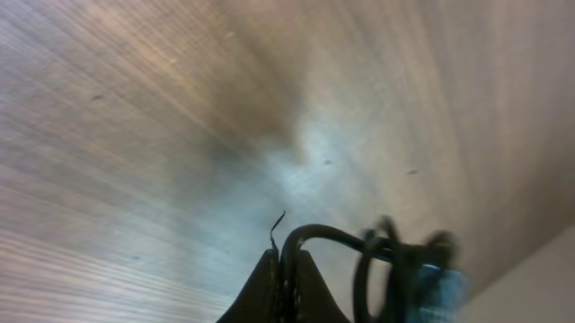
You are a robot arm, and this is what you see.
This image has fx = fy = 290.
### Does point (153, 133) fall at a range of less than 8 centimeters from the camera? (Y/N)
N

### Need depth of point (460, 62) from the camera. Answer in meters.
Roughly 0.235 meters.

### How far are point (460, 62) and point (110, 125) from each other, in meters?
0.257 meters or so.

